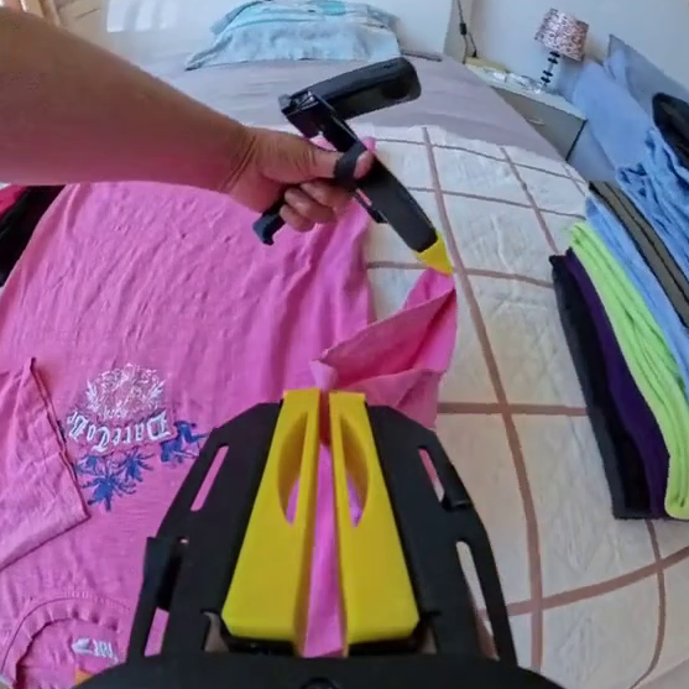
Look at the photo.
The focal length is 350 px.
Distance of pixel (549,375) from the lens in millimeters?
~361mm
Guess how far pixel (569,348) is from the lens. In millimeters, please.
~386mm
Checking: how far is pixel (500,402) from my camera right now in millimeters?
~333mm
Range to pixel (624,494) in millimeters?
~264mm
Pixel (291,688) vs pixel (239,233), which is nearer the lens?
pixel (291,688)
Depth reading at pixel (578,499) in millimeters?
~278mm
